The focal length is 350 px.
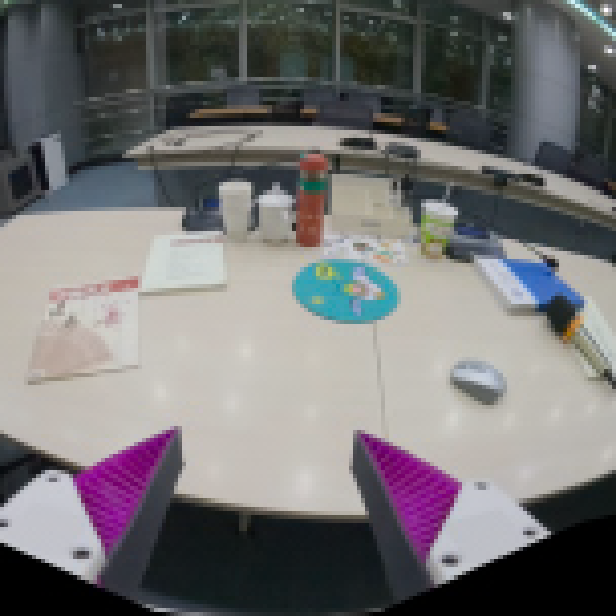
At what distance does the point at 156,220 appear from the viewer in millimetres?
971

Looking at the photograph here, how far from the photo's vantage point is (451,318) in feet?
2.228

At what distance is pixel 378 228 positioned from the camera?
93.7 cm

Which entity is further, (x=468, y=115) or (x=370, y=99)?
(x=370, y=99)

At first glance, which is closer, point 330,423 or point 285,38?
point 330,423

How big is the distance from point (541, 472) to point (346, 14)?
223.94 inches

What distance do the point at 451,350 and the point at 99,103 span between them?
581.0cm

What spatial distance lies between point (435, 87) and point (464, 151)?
132.32 inches

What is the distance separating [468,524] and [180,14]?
5.875 meters

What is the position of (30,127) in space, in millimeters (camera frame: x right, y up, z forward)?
(-3527, 2379, 3056)

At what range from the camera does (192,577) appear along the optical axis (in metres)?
0.795

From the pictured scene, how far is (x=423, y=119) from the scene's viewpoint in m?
2.829

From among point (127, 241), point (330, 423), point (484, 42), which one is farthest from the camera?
point (484, 42)

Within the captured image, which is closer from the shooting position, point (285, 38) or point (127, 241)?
point (127, 241)

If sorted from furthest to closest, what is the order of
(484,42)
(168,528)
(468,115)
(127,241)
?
(484,42) → (468,115) → (168,528) → (127,241)

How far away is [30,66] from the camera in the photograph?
102.62 inches

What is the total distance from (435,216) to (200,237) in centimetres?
58.5

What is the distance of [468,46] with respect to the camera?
13.132 ft

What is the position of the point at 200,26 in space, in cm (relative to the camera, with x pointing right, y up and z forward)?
(-141.9, 411.6, 374.2)

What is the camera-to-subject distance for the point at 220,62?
4.156 m

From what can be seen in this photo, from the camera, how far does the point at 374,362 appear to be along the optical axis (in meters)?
0.570

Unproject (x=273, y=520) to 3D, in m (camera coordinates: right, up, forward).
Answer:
(-0.093, -0.691, 0.999)

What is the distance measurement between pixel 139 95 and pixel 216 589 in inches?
222.42
